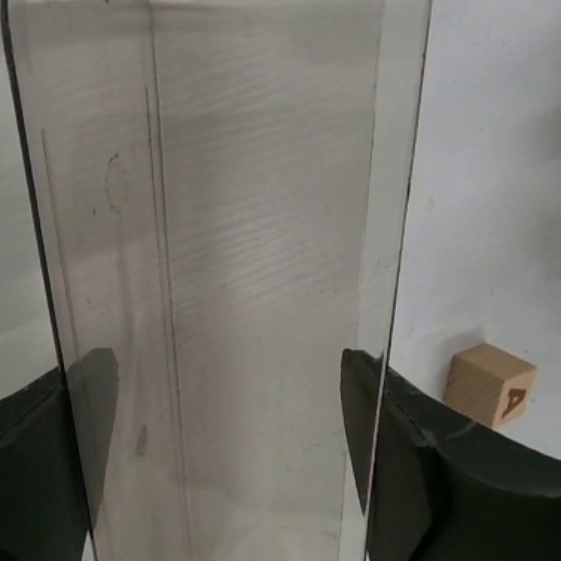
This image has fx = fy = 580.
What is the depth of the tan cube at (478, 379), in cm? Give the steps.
Real span ≈ 4.4 cm
Endpoints: (451, 367), (527, 403)
Span in the image = √((527 - 451)² + (403 - 367)²) = 84 px
Distance from the camera = focal length · real span / span in the image = 580 · 4.4 / 84 = 30.4 cm
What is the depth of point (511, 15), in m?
0.228
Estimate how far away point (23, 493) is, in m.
0.093
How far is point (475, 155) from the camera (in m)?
0.248
